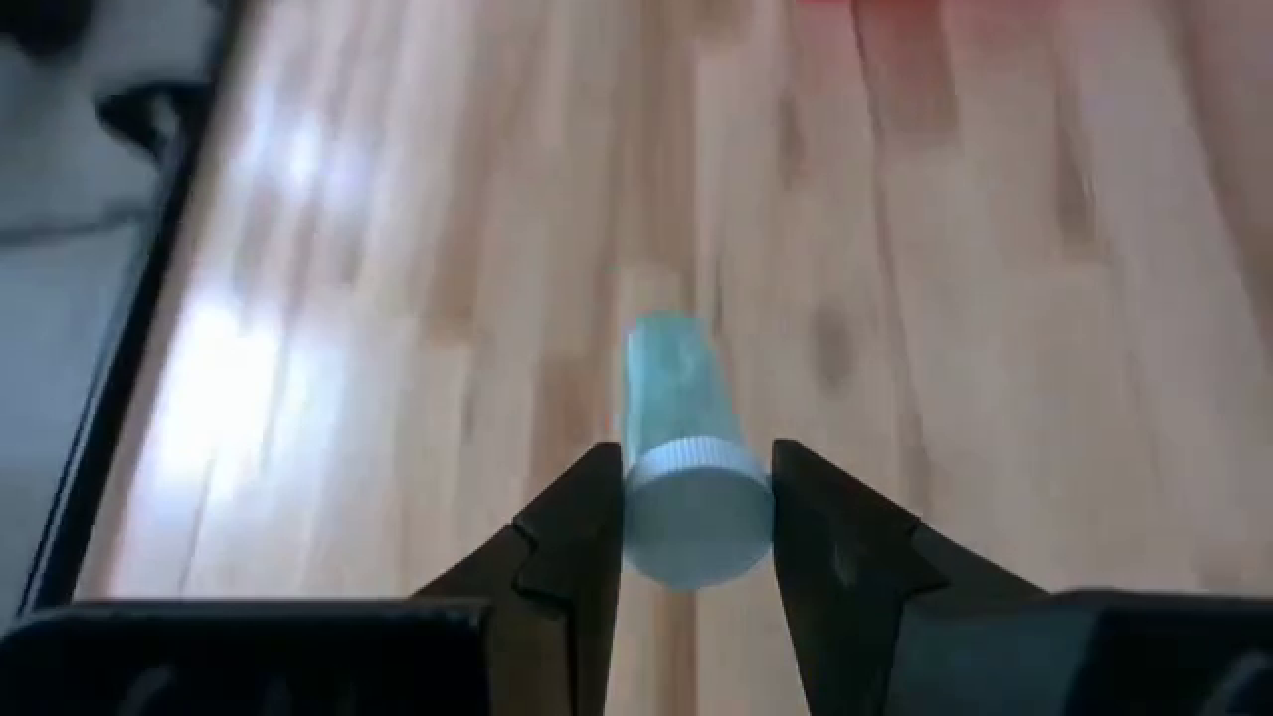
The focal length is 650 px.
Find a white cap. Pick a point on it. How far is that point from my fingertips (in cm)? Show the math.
Where the fingertips would meet: pixel (700, 475), depth: about 11.0 cm
White cap: pixel (697, 486), depth: about 9.9 cm
Ahead = object depth - fingertip depth = 9.9 - 11.0 = -1.1 cm
Right of the fingertips: about -0.1 cm
Down from the fingertips: about 0.0 cm
Distance = sqrt(ahead^2 + right^2 + down^2) = sqrt((-1.1)^2 + (-0.1)^2 + 0.0^2) = 1.1 cm
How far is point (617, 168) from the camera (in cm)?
37.1
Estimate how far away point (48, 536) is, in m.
0.417
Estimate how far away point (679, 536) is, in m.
0.103
